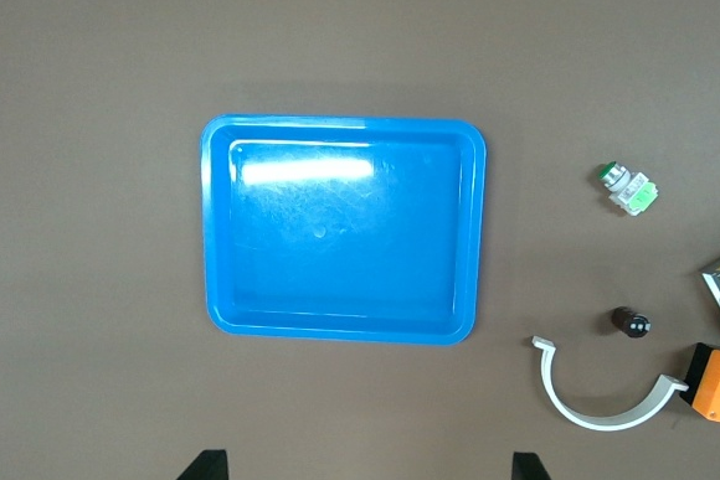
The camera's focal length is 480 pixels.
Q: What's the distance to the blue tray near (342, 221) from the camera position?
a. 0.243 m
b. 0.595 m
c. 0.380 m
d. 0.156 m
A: b.
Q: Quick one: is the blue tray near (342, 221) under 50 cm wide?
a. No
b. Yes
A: b.
